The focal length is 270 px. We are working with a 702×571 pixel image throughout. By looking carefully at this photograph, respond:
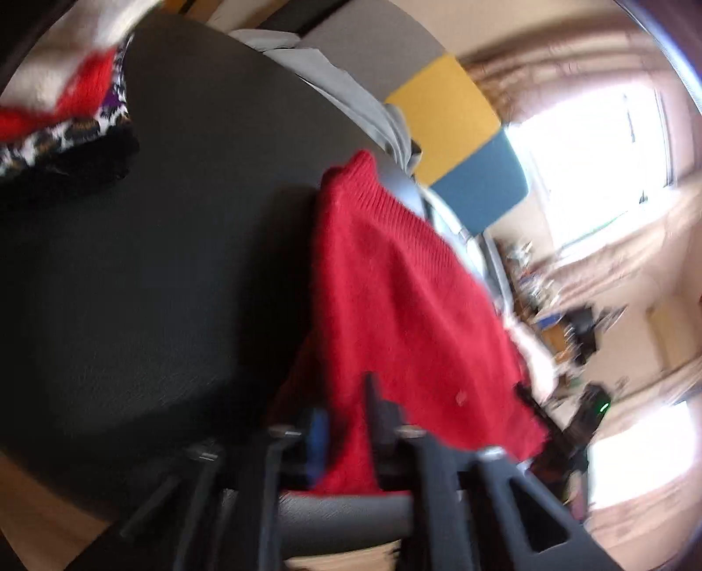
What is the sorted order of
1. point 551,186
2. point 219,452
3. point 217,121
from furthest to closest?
point 551,186 > point 217,121 > point 219,452

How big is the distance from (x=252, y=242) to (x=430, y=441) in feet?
0.46

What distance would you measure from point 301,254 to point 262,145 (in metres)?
0.11

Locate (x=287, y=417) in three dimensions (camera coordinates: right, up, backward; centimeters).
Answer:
(-2.7, -5.2, -11.5)

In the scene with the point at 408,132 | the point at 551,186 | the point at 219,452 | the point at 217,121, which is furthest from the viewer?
the point at 551,186

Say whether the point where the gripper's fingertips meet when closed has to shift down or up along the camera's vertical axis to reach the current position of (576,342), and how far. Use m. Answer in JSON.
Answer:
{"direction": "down", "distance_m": 0.314}

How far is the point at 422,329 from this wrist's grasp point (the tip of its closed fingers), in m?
0.08

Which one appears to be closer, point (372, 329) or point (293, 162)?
point (372, 329)

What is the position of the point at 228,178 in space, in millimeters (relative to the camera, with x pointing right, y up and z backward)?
(-78, 84, -155)

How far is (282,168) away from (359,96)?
58.8 centimetres

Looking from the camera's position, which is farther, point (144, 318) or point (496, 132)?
point (496, 132)

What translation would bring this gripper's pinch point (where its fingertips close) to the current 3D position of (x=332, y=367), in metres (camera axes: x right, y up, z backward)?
(-0.006, 0.007, 0.012)

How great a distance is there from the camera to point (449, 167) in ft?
3.00

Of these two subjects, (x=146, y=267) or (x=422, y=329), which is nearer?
(x=146, y=267)

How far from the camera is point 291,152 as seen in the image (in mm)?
215

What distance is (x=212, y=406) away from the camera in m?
0.10

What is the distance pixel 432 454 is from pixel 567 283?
2045 millimetres

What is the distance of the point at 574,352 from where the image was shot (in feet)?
5.77

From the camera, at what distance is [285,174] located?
19.7 cm

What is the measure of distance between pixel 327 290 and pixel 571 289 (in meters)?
2.03

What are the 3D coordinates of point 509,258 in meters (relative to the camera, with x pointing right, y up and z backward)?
(1.011, 0.294, -1.442)

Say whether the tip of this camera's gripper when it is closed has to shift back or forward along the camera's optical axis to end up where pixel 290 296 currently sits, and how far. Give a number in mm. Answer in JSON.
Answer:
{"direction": "forward", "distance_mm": 28}

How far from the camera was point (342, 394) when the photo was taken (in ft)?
0.37

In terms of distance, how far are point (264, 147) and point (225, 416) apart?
0.658ft

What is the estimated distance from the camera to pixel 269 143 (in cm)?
19.7

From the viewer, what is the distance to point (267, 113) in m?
0.21

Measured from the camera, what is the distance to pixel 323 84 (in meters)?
0.51
